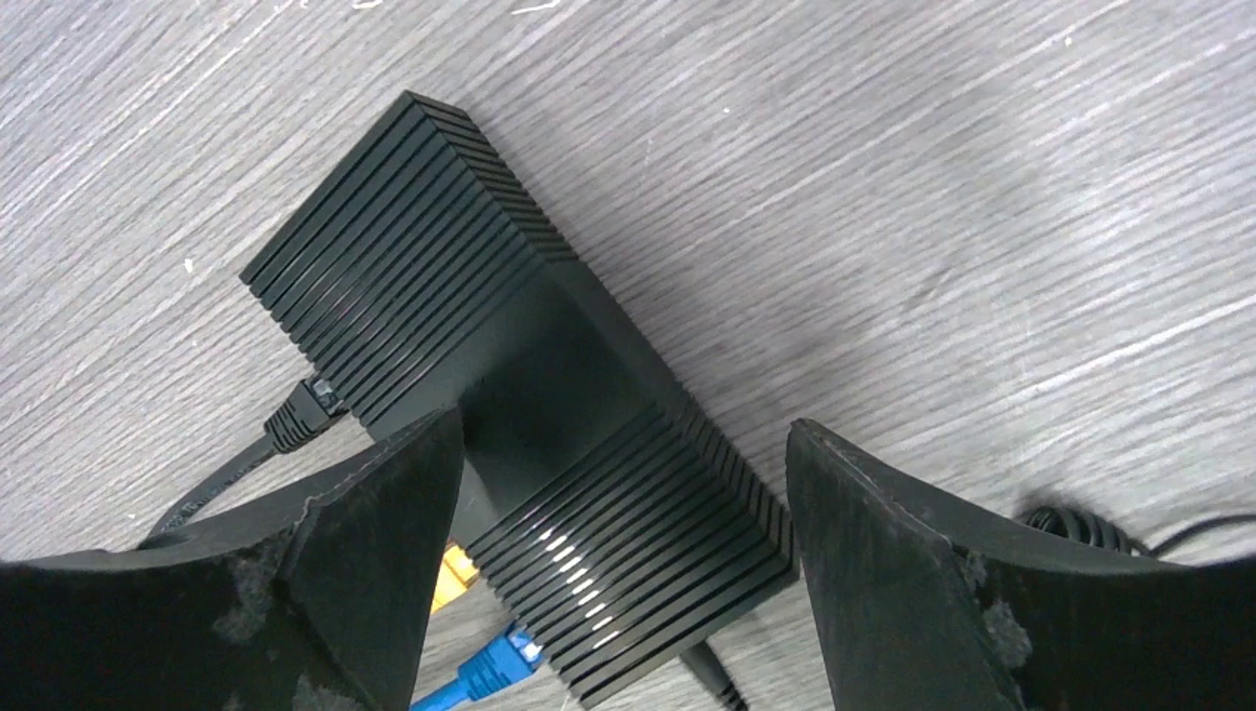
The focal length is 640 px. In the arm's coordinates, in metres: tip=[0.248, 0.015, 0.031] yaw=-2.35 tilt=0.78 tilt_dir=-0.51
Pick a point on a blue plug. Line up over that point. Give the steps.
Blue plug: at (504, 662)
Where the gripper would land: (618, 430)
Gap right in the image: about -0.035 m
Gap up in the image: about -0.070 m
Image right, in the arm's axes = (cos(yaw), sin(yaw)) = (cos(-2.35), sin(-2.35)) = (-0.703, -0.711)
Image up, in the arm's axes = (-sin(yaw), cos(yaw)) = (0.711, -0.703)
Move = gap right * image right + gap up * image up = -0.035 * (-0.703, -0.711) + (-0.070) * (0.711, -0.703) = (-0.025, 0.074) m
Target = tip + move = (0.248, 0.015) + (-0.025, 0.074) = (0.223, 0.089) m
Length of the move = sqrt((-0.025)^2 + 0.074^2) = 0.078 m
Lined up before the move (within 0.02 m)? 0.078 >= 0.02, so no
